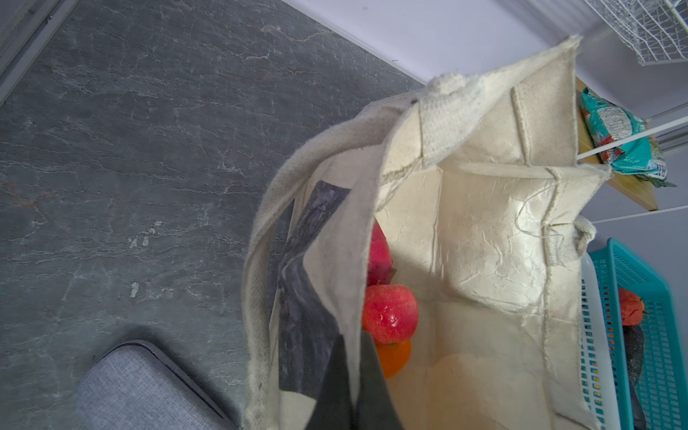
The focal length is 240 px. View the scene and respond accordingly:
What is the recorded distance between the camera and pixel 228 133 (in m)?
0.334

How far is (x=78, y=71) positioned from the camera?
28.1 centimetres

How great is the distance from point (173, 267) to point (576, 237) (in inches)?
17.07

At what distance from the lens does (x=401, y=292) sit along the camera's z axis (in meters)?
0.258

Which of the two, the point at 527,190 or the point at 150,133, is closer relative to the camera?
the point at 527,190

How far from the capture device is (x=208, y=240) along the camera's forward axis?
0.292m

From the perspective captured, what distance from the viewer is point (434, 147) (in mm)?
103

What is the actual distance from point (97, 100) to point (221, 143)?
135mm

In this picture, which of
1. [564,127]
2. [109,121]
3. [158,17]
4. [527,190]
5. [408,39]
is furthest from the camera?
[408,39]

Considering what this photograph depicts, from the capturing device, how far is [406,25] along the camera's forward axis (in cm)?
47.1

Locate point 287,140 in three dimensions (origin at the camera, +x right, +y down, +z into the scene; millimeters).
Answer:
(-91, -102, 368)

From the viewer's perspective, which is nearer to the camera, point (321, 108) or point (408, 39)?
point (321, 108)

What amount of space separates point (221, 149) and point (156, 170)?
77mm

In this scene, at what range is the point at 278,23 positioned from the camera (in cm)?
41.6

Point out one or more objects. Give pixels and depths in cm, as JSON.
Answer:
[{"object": "orange", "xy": [395, 358], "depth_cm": 27.9}, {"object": "red apple", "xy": [389, 313], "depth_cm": 23.9}]

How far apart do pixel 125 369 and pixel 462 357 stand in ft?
1.115

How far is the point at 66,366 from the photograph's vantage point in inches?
8.74

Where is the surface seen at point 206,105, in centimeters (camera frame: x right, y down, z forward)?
(-19.4, -13.6, 33.1)
